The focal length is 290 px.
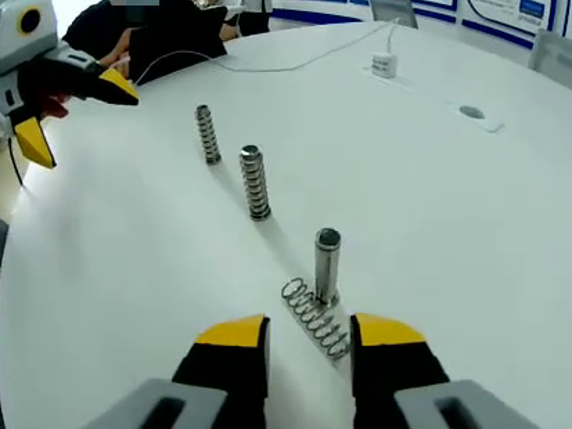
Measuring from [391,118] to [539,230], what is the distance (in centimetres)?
21.3

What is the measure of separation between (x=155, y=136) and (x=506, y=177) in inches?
15.69

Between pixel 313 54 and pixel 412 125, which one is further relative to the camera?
pixel 313 54

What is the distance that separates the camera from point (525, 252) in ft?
0.54

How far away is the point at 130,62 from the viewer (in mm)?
466

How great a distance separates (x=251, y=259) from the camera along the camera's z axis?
0.19m

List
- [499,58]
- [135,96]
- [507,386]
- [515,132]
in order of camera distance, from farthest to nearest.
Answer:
[499,58] → [515,132] → [135,96] → [507,386]

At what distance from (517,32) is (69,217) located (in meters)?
2.25

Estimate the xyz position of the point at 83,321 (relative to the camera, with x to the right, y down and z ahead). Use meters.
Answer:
(-0.139, 0.078, 0.155)

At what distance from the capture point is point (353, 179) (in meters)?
0.24

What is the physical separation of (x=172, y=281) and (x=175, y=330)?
0.04m

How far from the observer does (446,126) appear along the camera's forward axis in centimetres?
30.2

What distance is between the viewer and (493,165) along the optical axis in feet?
0.80

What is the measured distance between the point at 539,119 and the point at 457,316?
1.336ft

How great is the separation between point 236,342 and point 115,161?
0.29 meters

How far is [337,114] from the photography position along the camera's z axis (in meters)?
0.33

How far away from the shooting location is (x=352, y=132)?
29.9cm

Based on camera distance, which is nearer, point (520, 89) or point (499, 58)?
point (520, 89)

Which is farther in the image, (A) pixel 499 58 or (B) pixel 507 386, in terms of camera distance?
(A) pixel 499 58

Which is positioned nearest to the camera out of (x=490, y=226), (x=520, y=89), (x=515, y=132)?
(x=490, y=226)

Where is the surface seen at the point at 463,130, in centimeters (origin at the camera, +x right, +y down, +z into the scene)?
(21.3, -9.7, 29.4)

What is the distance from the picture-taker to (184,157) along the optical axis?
0.28 m

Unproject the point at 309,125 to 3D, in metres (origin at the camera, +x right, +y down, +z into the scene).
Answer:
(0.026, -0.100, 0.314)
